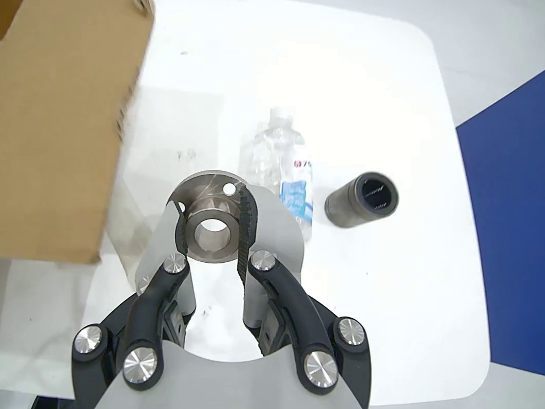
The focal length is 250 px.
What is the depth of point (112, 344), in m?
0.074
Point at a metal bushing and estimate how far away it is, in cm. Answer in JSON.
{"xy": [203, 194], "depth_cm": 11.6}
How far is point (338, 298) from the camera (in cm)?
28.8
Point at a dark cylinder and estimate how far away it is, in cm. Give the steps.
Pixel: (377, 202)
Edge pixels: (324, 210), (395, 188)
Apparent span = √((395 - 324)² + (210 - 188)²) = 74 px
Real span ≈ 8.3 cm
Depth = focal length × real span / apparent span = 250 × 8.3 / 74 = 28.0 cm
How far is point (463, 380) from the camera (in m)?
0.273
